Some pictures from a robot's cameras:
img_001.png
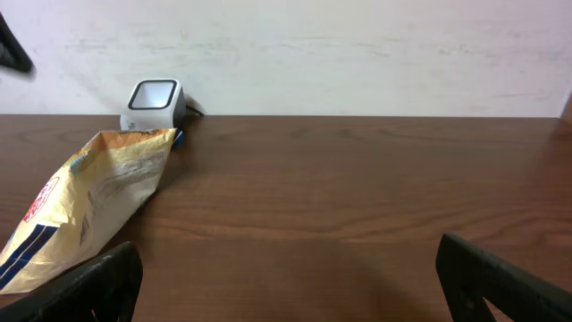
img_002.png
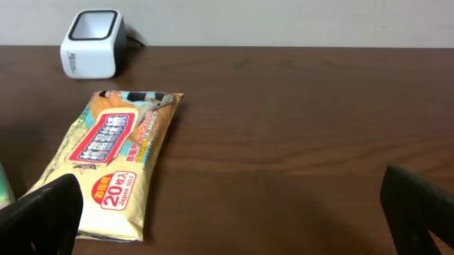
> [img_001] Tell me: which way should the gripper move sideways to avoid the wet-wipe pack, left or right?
right
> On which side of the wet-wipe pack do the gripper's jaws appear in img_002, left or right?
right
